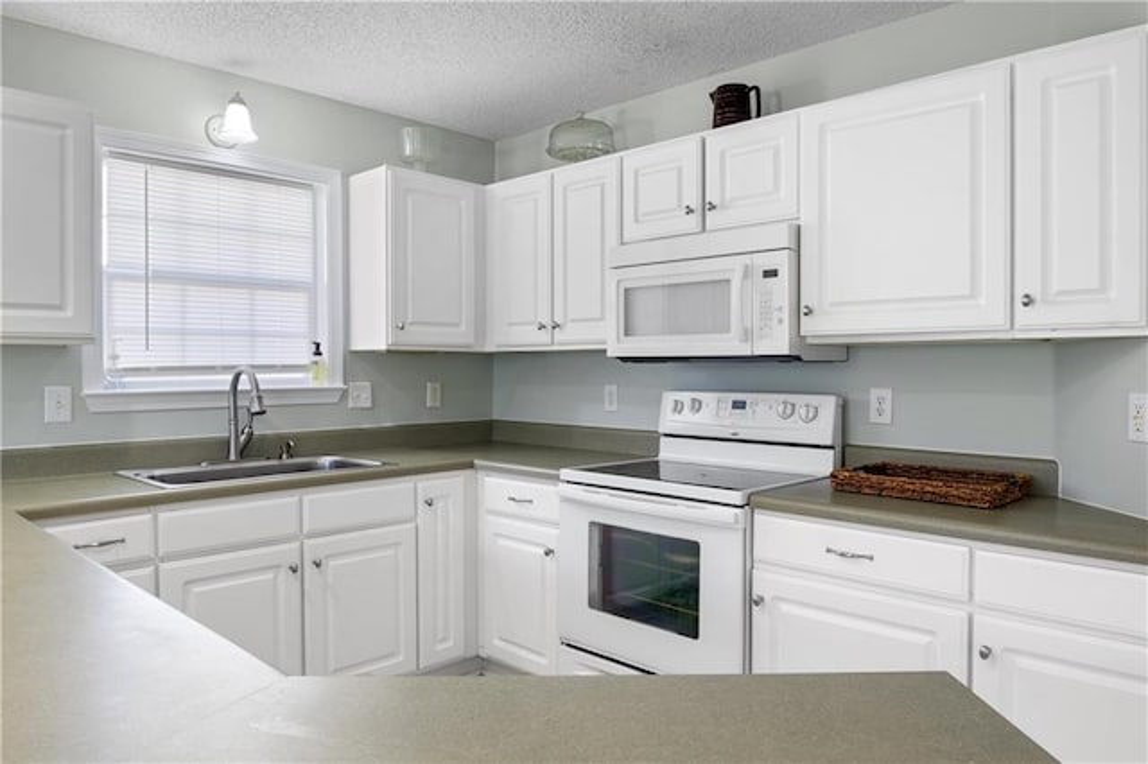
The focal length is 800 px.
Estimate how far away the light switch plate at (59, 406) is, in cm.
265.6
